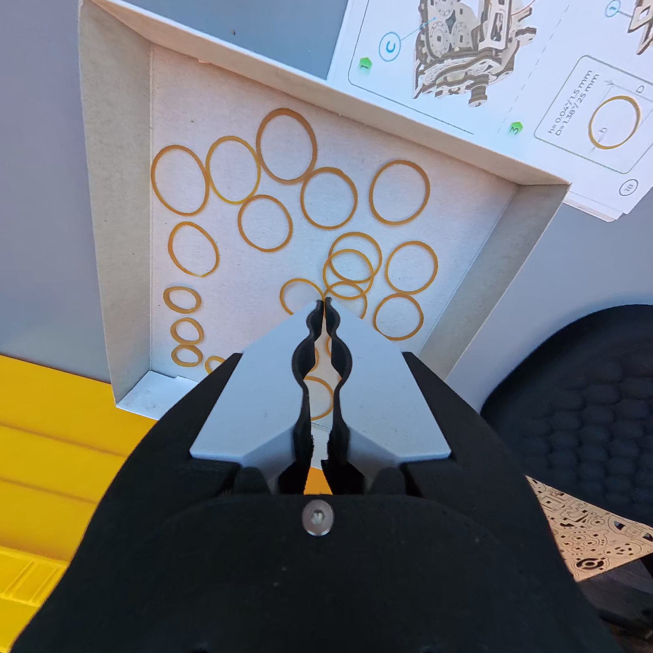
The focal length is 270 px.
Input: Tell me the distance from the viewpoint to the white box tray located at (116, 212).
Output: 4.9 in.
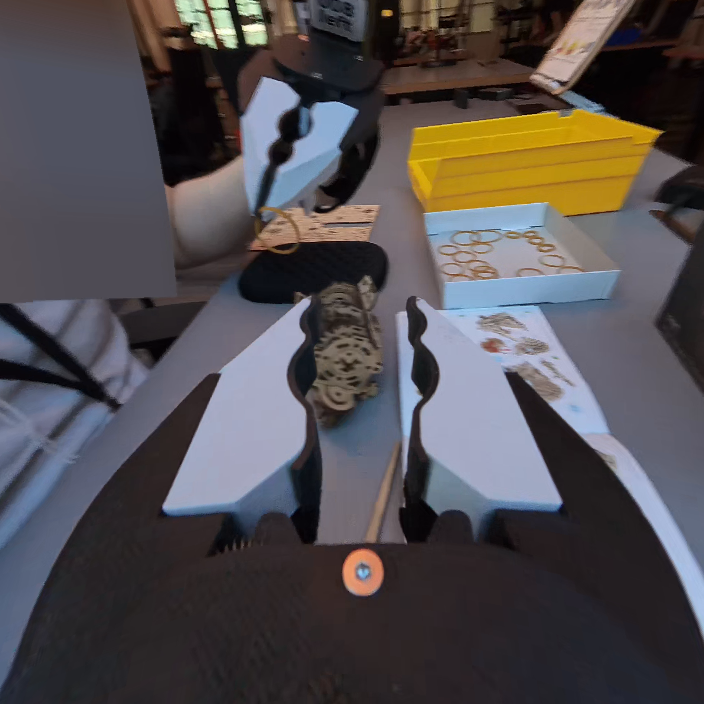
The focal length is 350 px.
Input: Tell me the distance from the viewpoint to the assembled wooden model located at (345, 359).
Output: 9.9 in.
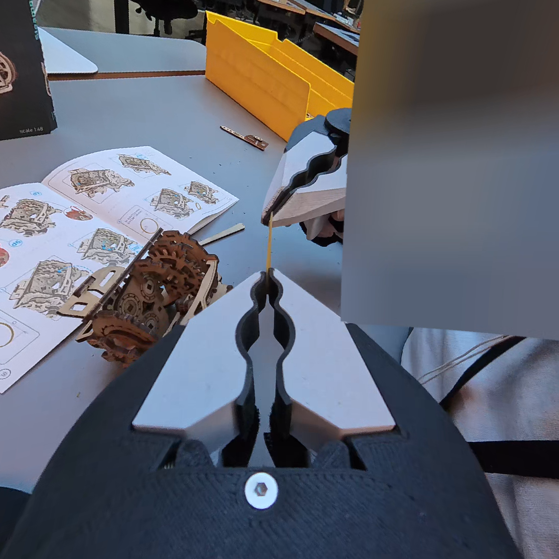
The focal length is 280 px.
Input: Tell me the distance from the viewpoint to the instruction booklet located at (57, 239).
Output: 8.9 in.
